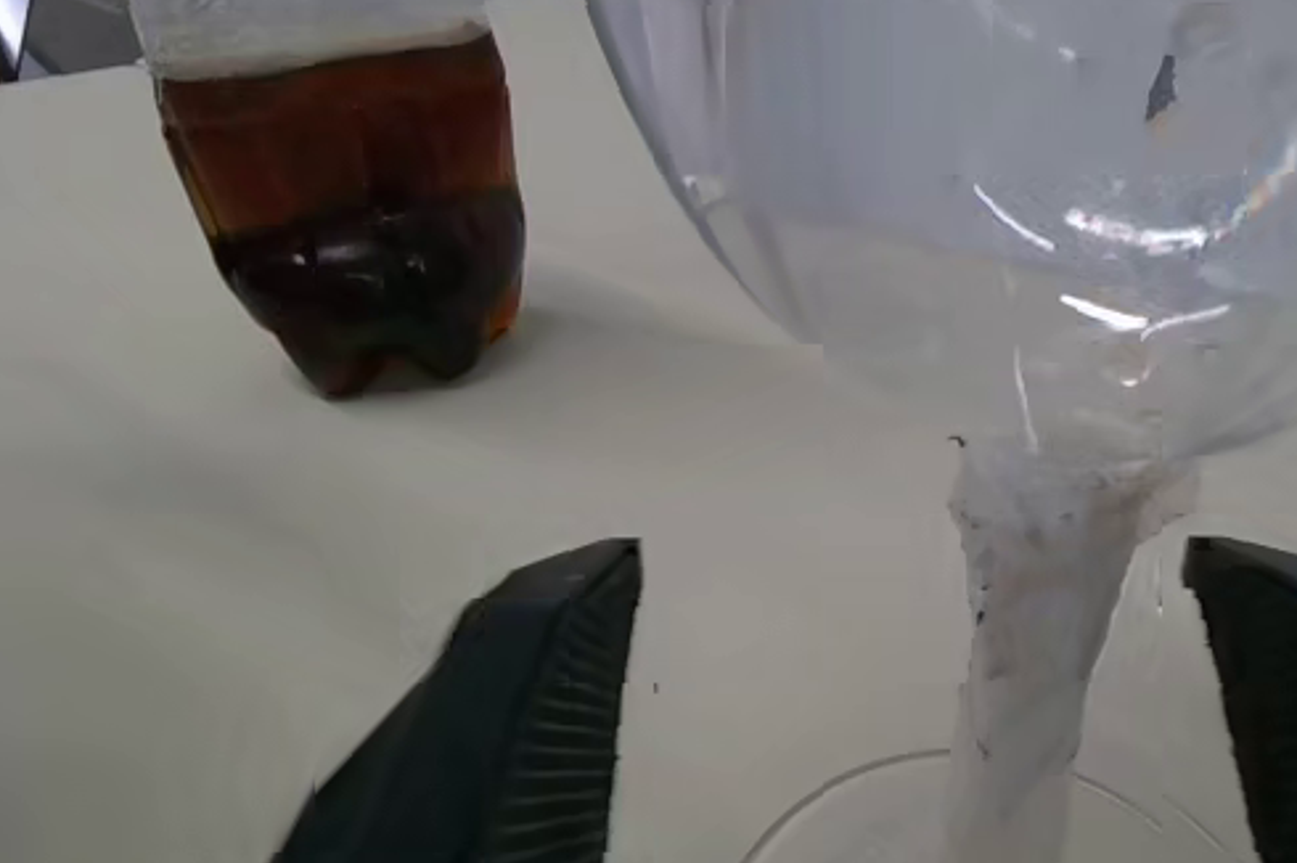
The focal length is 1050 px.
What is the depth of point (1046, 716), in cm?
10.4
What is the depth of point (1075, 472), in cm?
8.3
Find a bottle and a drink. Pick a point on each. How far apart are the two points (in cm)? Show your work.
Bottle: at (321, 48), depth ≈ 22.2 cm
Drink: at (350, 181), depth ≈ 23.5 cm
Gap in the image plane ≈ 2.5 cm
Depth gap = 23.5 - 22.2 = 1.3 cm
Distance = sqrt(gap in the image plane^2 + depth gap^2) = sqrt(2.5^2 + 1.3^2) = 2.8 cm
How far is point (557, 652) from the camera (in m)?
0.074
